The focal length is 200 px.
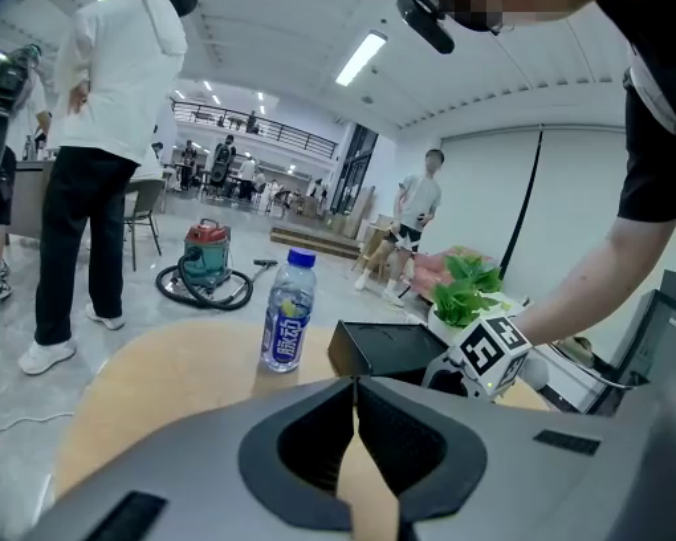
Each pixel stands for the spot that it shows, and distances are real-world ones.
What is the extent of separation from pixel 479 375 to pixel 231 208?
416.0cm

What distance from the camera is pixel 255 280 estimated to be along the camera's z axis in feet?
5.46

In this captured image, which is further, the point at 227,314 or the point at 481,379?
the point at 227,314

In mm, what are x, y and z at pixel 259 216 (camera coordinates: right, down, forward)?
(-1461, -997, 3559)

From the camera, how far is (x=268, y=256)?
7.898ft

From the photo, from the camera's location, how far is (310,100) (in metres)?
2.98

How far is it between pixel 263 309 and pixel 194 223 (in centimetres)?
259.9

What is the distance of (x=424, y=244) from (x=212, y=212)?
11.993 feet

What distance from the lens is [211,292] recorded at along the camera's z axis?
4.110 feet

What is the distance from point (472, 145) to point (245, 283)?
3.33 metres

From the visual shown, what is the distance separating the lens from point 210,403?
219mm

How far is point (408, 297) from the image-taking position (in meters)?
2.36

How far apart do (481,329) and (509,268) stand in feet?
7.36

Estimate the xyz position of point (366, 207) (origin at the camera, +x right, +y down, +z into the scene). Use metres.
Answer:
(0.607, -1.375, 4.226)

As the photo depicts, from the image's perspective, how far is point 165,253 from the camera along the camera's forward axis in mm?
1576

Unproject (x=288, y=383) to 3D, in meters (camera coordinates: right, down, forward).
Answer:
(-0.084, 0.187, 0.301)

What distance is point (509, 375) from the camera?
0.19 metres

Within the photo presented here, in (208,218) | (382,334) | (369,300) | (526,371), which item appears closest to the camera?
(382,334)

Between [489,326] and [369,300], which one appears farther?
[369,300]

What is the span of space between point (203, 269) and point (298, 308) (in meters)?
1.30

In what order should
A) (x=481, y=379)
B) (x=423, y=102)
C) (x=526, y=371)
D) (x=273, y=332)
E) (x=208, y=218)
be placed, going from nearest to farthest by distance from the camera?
(x=481, y=379), (x=273, y=332), (x=526, y=371), (x=423, y=102), (x=208, y=218)

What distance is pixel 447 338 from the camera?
0.48 meters
